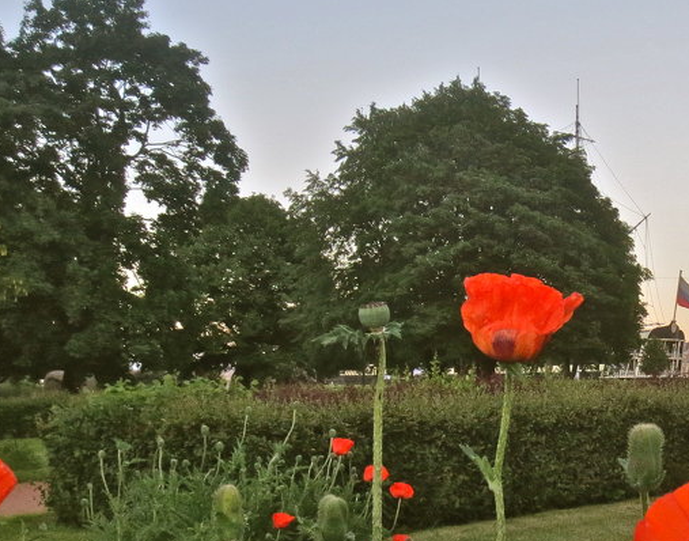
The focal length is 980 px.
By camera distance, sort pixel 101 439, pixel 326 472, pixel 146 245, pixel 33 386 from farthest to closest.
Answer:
pixel 33 386 → pixel 146 245 → pixel 101 439 → pixel 326 472

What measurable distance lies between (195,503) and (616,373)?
28.3 metres

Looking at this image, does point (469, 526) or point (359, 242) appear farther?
point (359, 242)

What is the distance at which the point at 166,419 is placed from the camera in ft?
27.9

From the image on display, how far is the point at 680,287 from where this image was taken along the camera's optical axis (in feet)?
91.1

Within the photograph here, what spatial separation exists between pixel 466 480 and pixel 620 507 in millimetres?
1831

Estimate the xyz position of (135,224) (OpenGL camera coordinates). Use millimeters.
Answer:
(-4682, 1012, -23163)

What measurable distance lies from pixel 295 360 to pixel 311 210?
14.6ft

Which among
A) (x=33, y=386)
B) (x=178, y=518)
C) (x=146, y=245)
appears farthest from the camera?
(x=33, y=386)

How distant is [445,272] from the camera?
84.4 feet

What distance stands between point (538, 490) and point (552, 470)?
0.25 meters

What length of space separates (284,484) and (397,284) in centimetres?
1791

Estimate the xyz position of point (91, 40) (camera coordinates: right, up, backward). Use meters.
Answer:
(-5.60, 5.15, -23.25)

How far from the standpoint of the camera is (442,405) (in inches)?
373

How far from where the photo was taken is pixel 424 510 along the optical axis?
932cm

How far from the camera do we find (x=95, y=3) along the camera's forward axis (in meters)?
23.7

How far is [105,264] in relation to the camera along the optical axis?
21.5 m

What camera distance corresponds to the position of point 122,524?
4371 mm

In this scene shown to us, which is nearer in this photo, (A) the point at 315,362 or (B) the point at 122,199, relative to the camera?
(B) the point at 122,199

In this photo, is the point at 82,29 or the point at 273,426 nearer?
the point at 273,426

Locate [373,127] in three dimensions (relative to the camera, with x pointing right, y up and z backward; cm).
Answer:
(89, 424, -2949)

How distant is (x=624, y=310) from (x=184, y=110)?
1293cm

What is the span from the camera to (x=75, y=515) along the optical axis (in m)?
9.43
